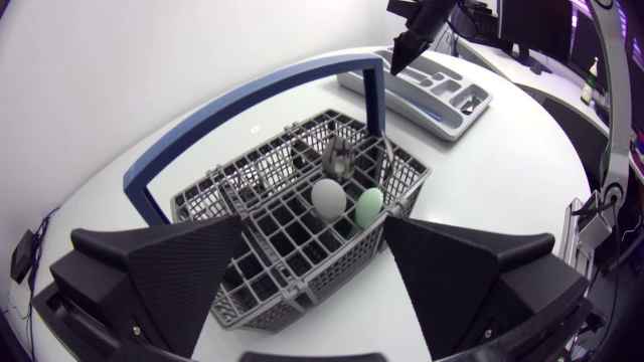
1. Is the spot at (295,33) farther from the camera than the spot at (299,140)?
yep
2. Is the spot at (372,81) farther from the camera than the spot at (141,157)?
yep
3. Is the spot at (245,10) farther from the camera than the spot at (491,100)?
yep
